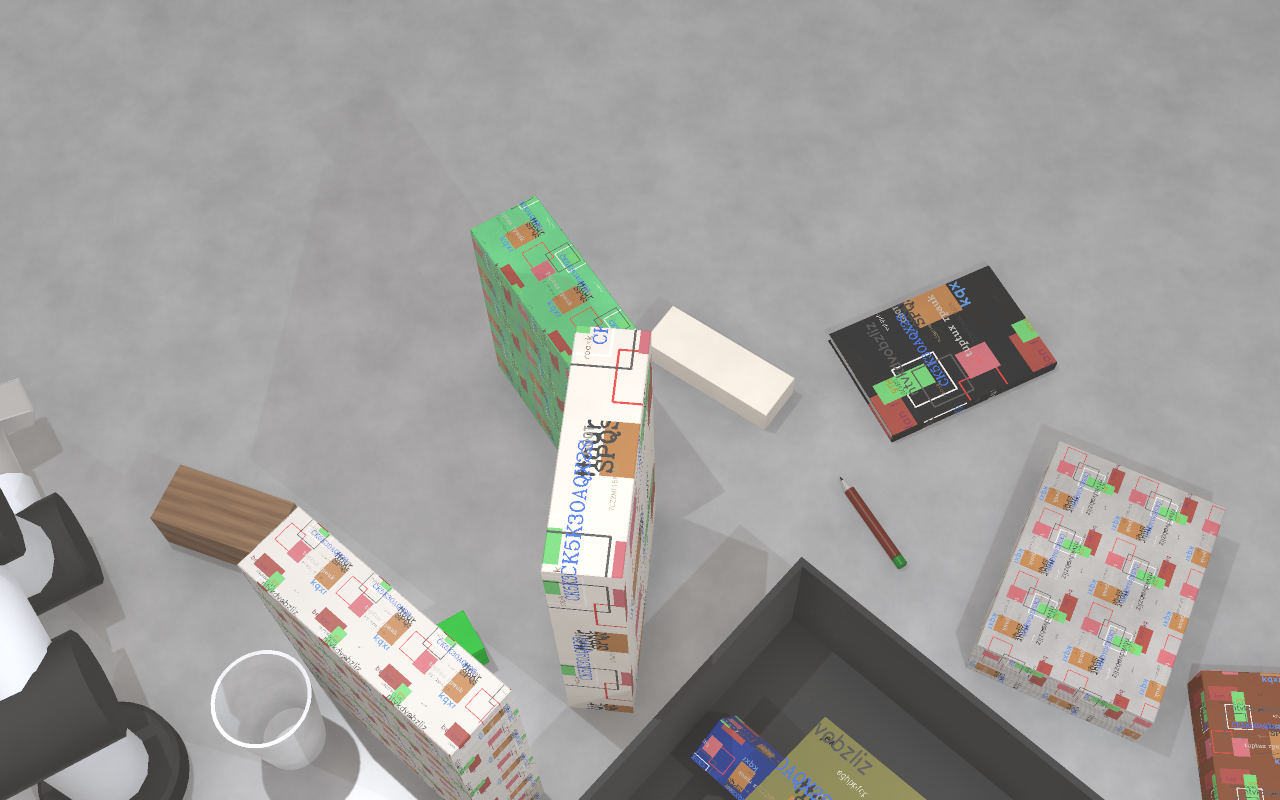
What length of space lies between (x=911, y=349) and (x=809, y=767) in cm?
44.6

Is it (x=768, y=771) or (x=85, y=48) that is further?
(x=85, y=48)

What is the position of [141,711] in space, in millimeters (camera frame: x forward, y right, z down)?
(1201, -402, 252)

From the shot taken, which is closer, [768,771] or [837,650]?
[768,771]

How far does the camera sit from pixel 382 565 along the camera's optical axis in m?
1.295

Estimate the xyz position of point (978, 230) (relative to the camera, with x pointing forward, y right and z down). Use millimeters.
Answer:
(1448, 330, -165)

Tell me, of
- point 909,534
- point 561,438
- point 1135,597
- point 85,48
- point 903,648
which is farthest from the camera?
point 85,48

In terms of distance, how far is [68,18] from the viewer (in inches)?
63.05

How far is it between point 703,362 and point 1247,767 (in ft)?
1.832

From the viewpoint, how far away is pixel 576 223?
4.795 ft

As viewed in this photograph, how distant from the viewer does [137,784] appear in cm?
116.5

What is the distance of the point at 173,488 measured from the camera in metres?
1.277

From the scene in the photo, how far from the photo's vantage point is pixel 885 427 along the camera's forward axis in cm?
134.6

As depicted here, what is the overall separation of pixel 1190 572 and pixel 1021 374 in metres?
0.240

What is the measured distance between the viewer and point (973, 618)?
1261mm

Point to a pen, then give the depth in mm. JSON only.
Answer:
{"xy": [874, 525], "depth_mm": 1293}

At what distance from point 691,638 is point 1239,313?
60.8cm

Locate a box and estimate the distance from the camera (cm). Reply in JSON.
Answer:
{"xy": [1098, 591], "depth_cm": 120.9}

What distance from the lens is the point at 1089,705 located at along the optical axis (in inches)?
46.78
